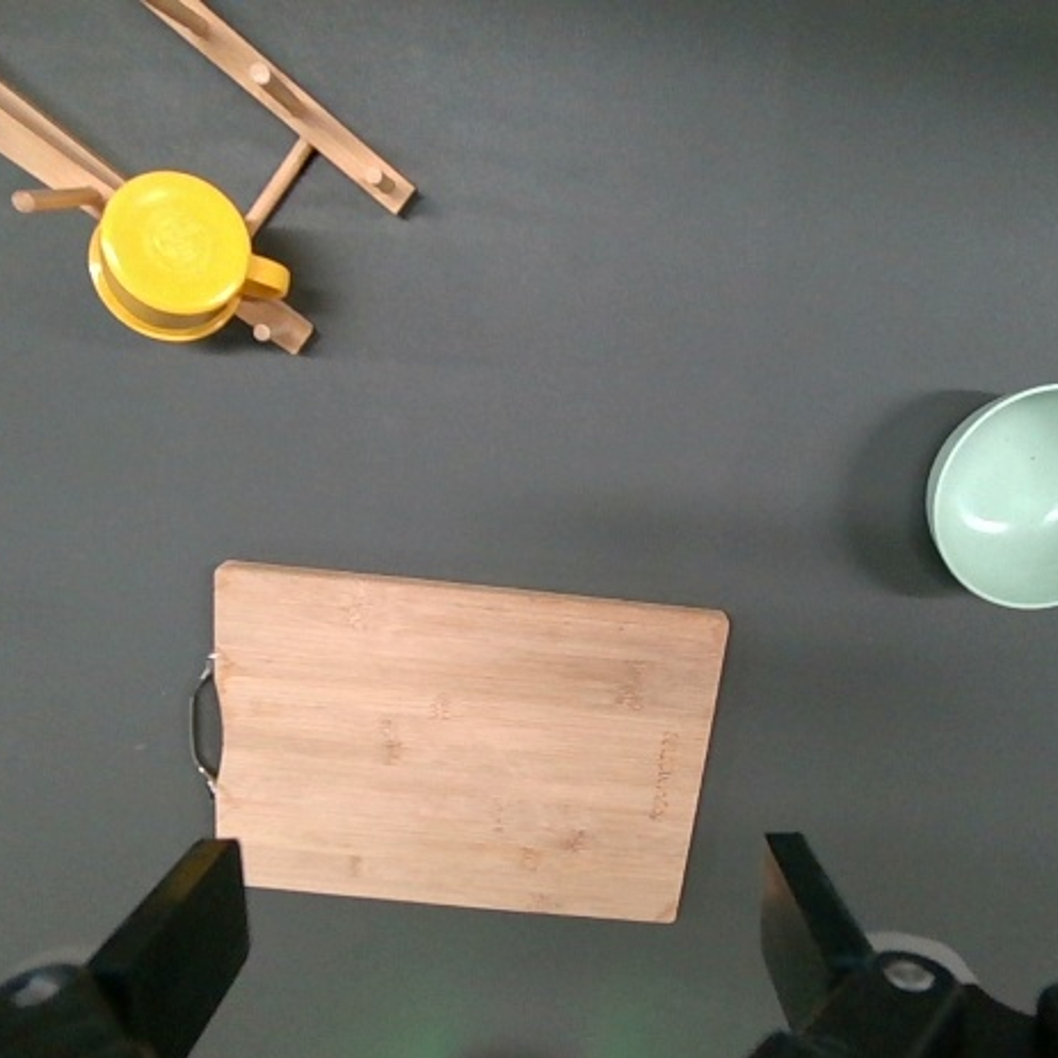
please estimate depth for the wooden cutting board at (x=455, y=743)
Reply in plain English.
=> From where the picture was taken, the wooden cutting board at (x=455, y=743) is about 59.5 centimetres away.
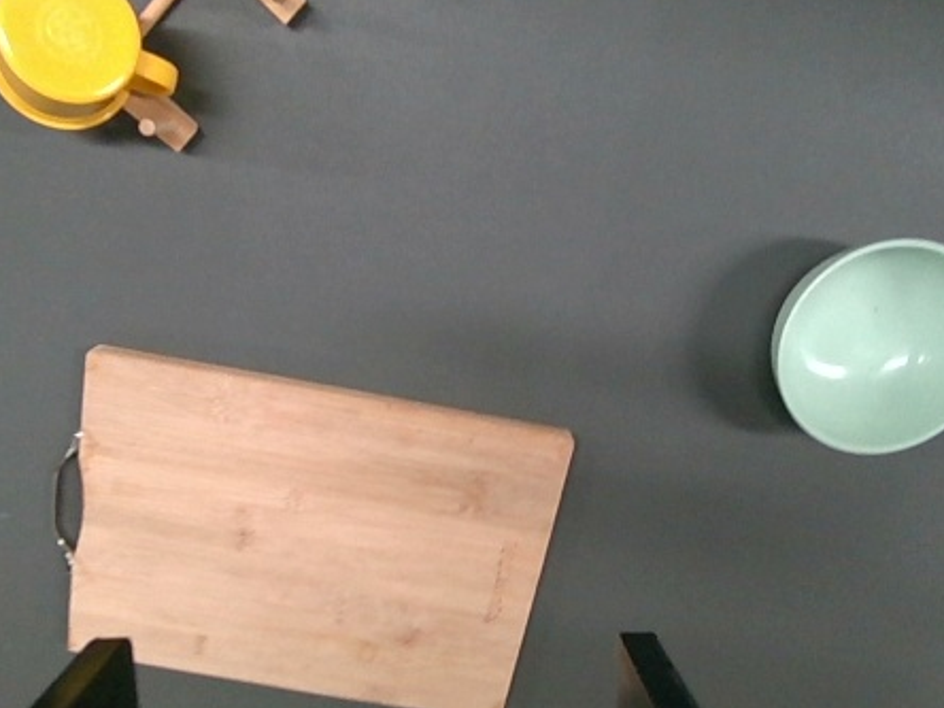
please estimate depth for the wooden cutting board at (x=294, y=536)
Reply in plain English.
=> From where the picture was taken, the wooden cutting board at (x=294, y=536) is about 58.0 centimetres away.
